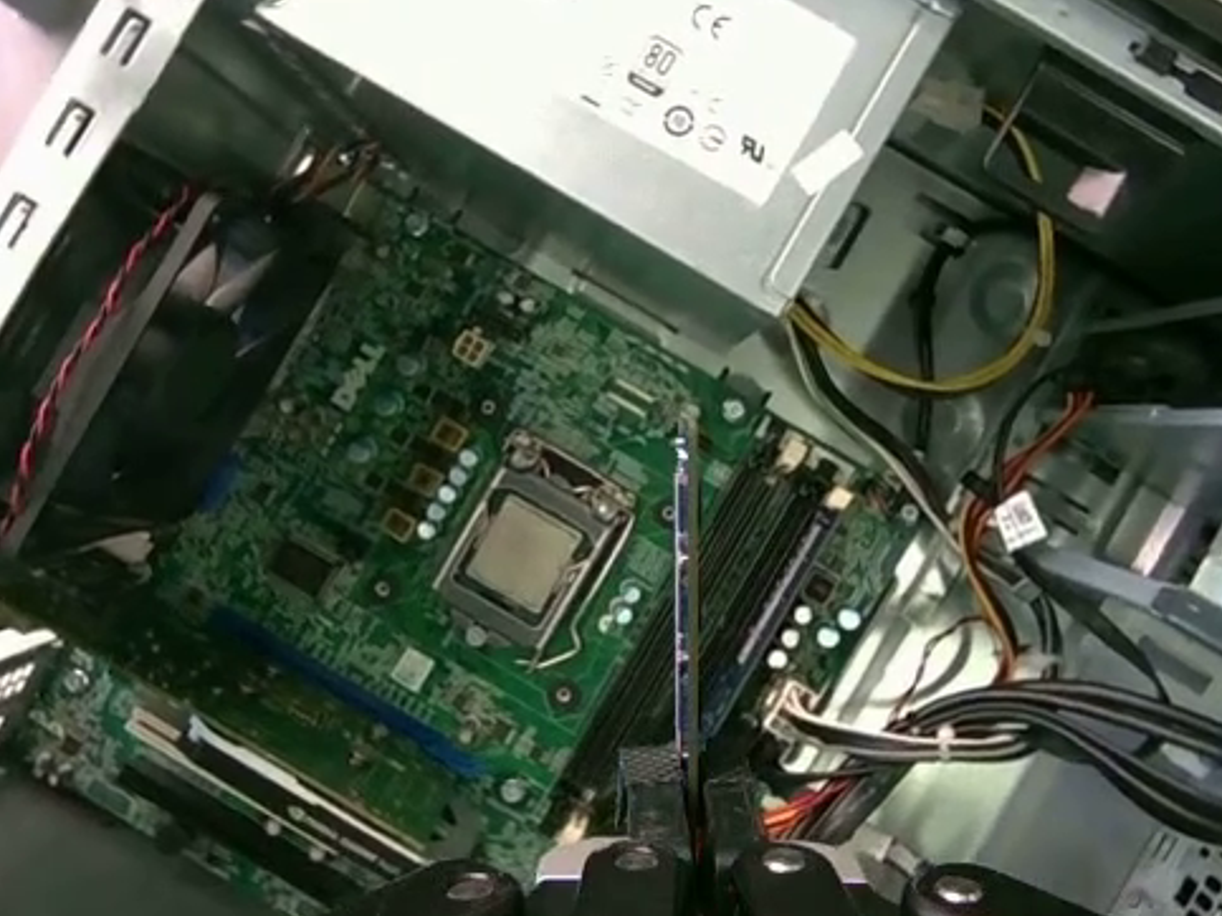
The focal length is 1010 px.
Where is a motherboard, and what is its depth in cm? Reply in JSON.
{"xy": [388, 664], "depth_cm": 35.7}
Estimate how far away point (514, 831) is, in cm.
35.5
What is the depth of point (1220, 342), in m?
0.28
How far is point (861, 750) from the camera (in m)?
0.30
